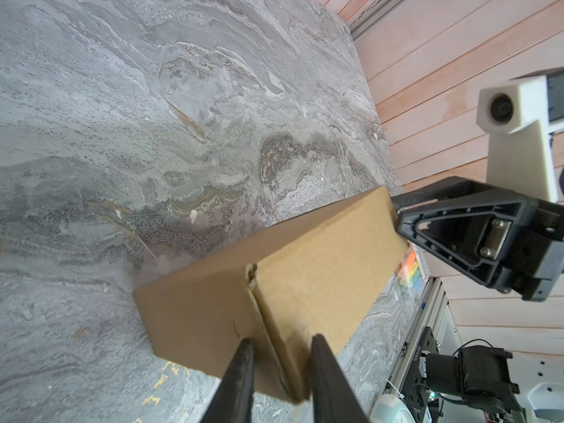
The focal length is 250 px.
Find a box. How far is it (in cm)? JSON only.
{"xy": [295, 283], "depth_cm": 9.7}
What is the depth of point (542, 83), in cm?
15.7
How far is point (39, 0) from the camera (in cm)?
19.2
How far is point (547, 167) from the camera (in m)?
0.17
